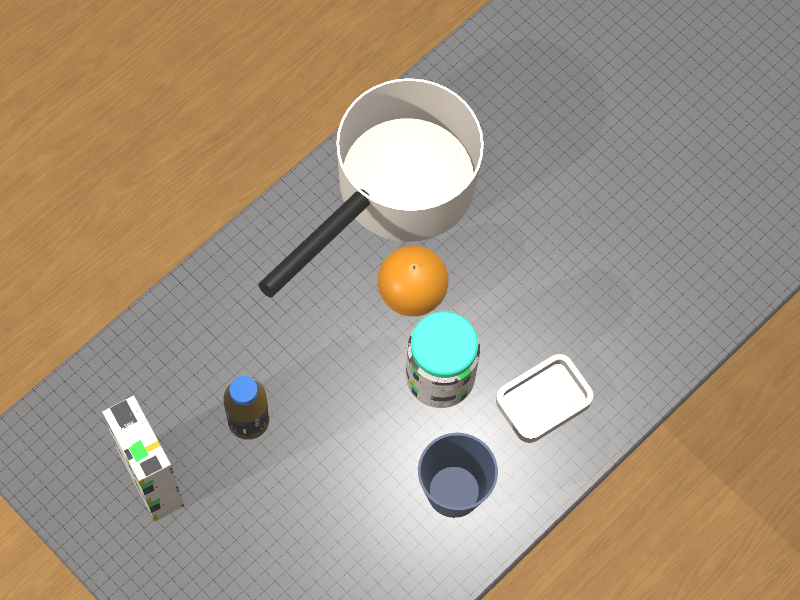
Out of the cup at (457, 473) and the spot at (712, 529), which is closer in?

I'd say the cup at (457, 473).

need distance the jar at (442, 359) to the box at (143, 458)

I get 1.1 ft.

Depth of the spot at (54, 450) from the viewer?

The spot at (54, 450) sits about 6.9 ft away.

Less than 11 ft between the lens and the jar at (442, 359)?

yes

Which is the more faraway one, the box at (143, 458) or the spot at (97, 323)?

The more distant is the spot at (97, 323).

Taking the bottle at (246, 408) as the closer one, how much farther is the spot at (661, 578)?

The gap is 2.6 ft.

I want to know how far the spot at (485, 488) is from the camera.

Roughly 6.8 ft from the viewpoint.

